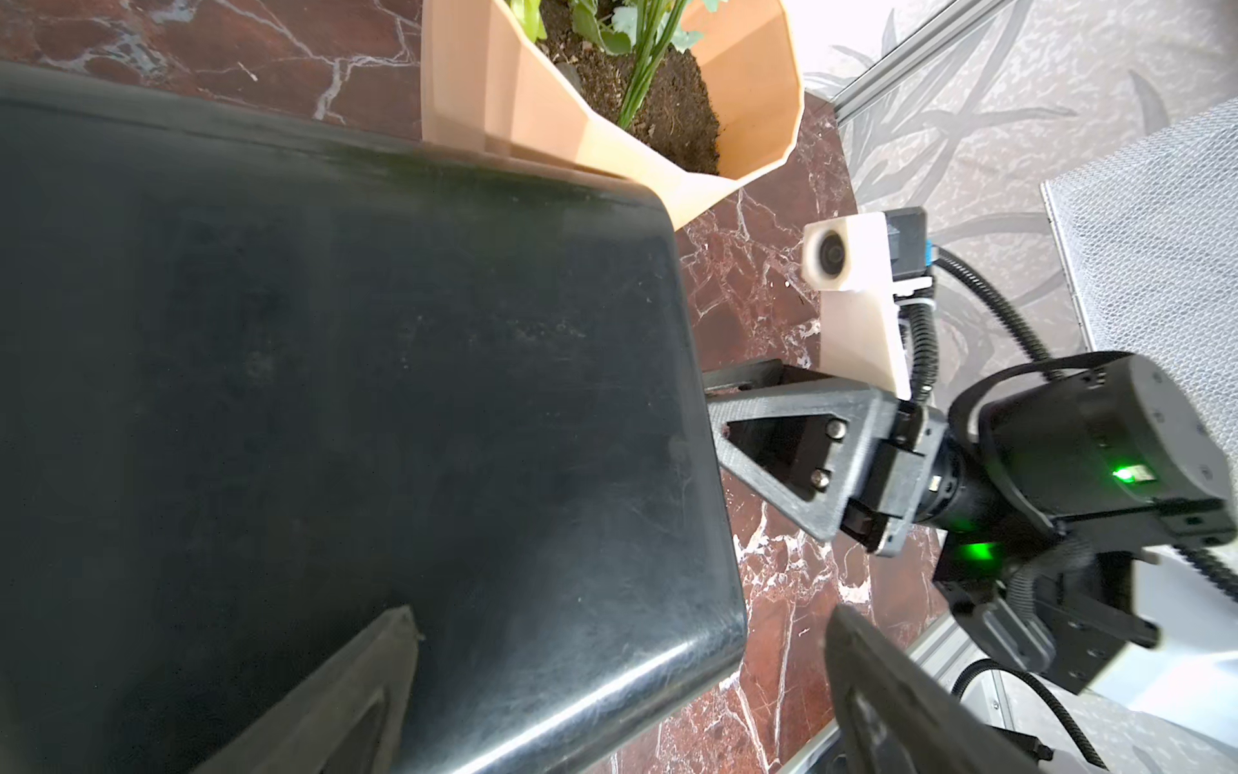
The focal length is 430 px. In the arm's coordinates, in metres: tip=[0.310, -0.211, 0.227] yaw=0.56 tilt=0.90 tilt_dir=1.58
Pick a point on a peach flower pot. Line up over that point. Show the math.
Peach flower pot: pixel (500, 103)
Going straight down, the gripper lands at: (558, 606)
Error right in the picture: about -0.017 m
Error up in the picture: about 0.178 m
Picture right, in the arm's axes = (cos(yaw), sin(yaw)) = (cos(0.56), sin(0.56)) = (0.847, 0.531)
Picture up, in the arm's axes = (-sin(yaw), cos(yaw)) = (-0.531, 0.847)
Move = error right * picture right + error up * picture up = -0.017 * (0.847, 0.531) + 0.178 * (-0.531, 0.847) = (-0.109, 0.142) m
Target = tip + move = (0.310, -0.211) + (-0.109, 0.142) = (0.201, -0.069) m
Length of the move = sqrt((-0.109)^2 + 0.142^2) = 0.179 m
Lined up already (within 0.02 m)? 0.179 >= 0.02, so no
